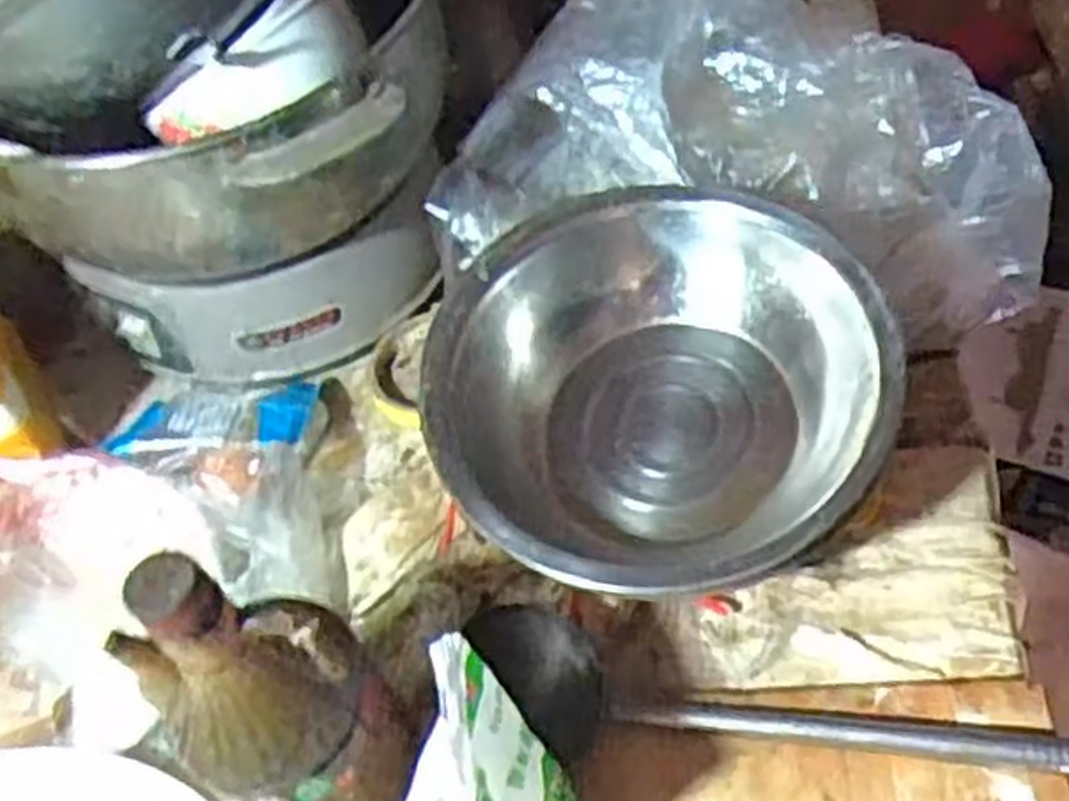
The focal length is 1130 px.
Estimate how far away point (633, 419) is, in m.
0.57
